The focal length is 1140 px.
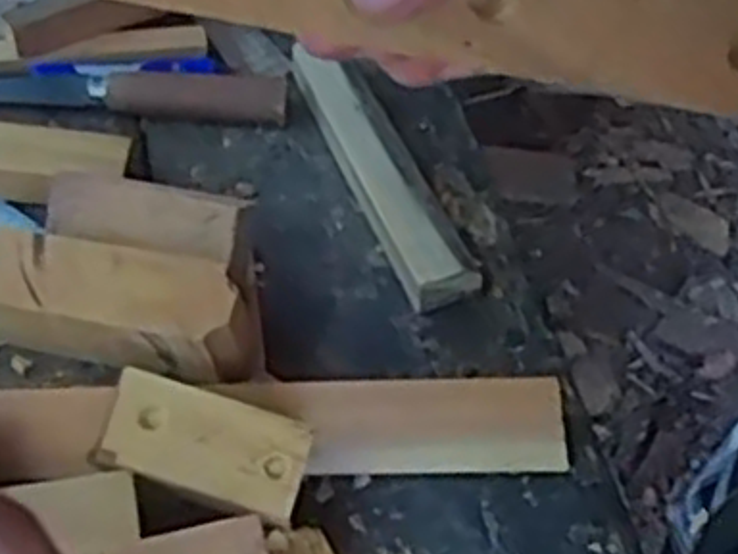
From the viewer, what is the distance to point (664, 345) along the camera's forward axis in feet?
4.679

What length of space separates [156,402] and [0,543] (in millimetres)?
398

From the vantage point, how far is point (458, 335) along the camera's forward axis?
69.2cm

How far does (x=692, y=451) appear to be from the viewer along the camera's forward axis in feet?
4.384

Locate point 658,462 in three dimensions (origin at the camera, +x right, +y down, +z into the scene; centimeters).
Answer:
(30.2, 19.3, 133.0)

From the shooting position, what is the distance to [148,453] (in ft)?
1.889

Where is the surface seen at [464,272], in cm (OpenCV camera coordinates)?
(5.3, -0.4, 68.8)

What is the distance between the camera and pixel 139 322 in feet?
1.939

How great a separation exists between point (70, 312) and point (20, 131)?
7.20 inches

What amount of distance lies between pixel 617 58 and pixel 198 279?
1.102 ft

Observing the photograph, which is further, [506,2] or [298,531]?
[298,531]

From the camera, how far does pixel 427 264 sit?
0.684 meters

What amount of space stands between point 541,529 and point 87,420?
24.4 cm

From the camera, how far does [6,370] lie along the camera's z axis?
2.144 ft

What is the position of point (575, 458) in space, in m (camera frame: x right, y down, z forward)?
(0.106, 0.094, 0.648)

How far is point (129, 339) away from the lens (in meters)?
0.608

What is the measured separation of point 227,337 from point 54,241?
0.370ft

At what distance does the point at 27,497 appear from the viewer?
22.26 inches

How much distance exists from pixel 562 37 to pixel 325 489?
0.384 m
